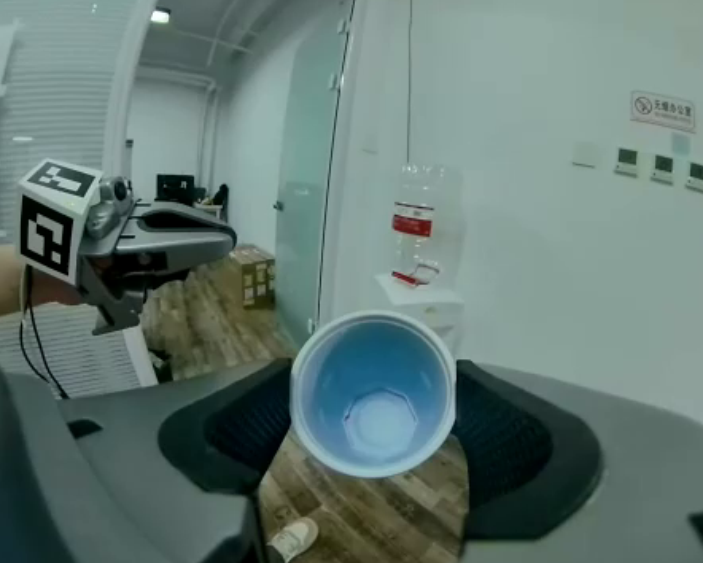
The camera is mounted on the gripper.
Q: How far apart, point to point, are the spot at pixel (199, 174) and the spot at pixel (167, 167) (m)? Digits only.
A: 0.526
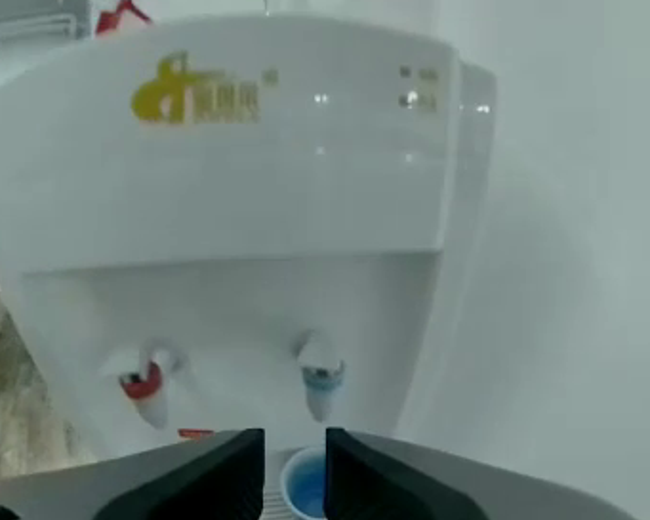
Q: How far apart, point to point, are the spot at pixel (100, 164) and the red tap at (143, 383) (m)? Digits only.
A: 0.147
